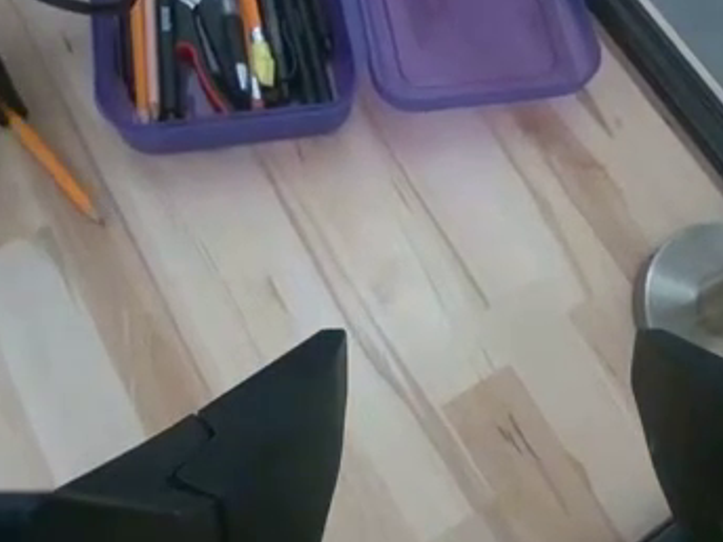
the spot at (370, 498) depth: 33.7cm
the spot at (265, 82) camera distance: 38.3cm
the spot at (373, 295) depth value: 37.0cm
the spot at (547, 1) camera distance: 41.8cm
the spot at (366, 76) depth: 41.2cm
